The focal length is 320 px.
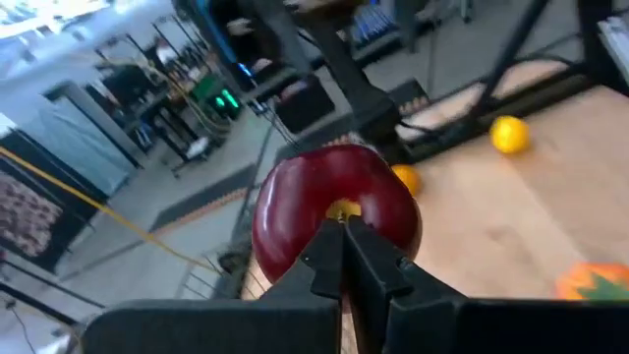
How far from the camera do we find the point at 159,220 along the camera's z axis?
348.3 cm

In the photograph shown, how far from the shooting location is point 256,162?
3165 millimetres

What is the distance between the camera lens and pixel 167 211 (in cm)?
352.5

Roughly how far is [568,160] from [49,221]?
538.7 centimetres

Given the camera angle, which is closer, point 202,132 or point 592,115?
point 592,115

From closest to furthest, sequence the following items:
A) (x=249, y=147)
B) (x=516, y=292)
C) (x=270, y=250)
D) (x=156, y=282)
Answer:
1. (x=270, y=250)
2. (x=516, y=292)
3. (x=156, y=282)
4. (x=249, y=147)

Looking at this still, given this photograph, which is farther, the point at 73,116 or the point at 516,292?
the point at 73,116

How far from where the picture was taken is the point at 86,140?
4253 mm

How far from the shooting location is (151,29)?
401.5cm

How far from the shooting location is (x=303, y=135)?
2.882 metres

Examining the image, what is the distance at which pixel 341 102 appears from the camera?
291.8cm

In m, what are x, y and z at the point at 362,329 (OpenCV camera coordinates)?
(0.012, 0.041, 0.086)

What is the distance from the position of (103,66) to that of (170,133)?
118.1 cm

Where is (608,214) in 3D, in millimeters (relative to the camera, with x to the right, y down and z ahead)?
(344, 41, 371)

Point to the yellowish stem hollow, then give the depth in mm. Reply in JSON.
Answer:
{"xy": [342, 210], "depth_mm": 113}

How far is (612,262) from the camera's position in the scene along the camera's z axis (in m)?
0.337

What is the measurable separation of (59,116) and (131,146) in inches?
34.90

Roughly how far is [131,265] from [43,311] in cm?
73.6
